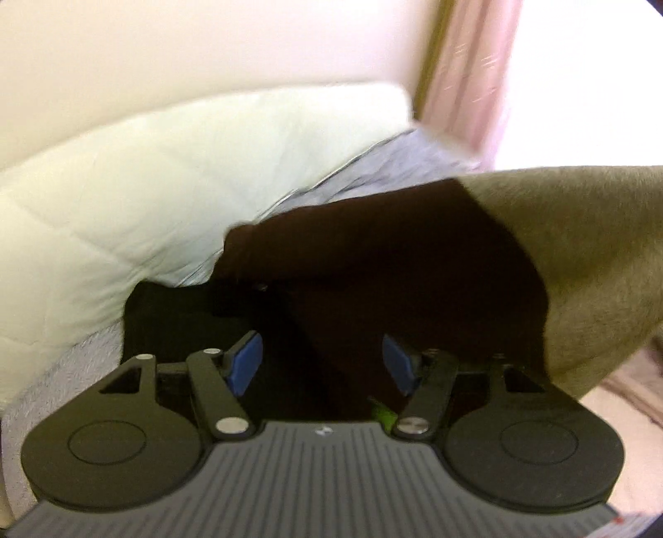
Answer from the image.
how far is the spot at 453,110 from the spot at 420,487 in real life 70.3 in
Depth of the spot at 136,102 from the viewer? 16.1 in
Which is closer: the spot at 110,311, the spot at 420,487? the spot at 420,487
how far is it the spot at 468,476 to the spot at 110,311 18.6 in
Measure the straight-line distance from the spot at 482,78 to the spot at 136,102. 62.1 in
